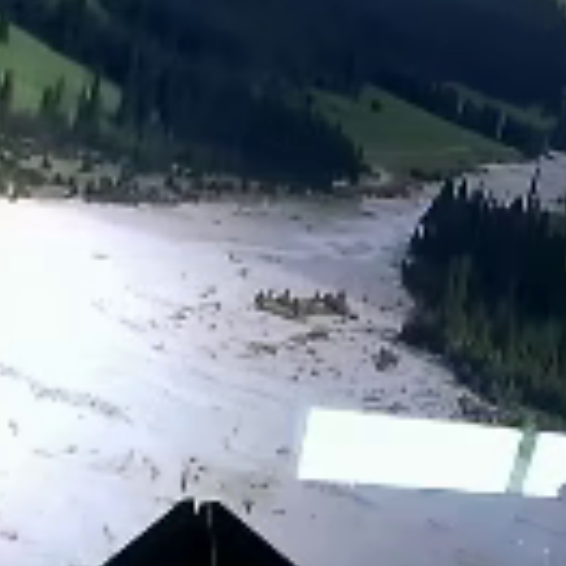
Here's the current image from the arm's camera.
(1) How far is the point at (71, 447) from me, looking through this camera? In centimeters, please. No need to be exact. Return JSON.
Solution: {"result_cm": 41}
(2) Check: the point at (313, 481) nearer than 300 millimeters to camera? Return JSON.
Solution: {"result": false}
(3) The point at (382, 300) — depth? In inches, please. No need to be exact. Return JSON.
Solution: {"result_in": 19}
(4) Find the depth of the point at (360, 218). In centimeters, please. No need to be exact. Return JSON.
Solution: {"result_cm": 46}
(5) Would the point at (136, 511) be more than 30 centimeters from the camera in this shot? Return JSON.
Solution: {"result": true}
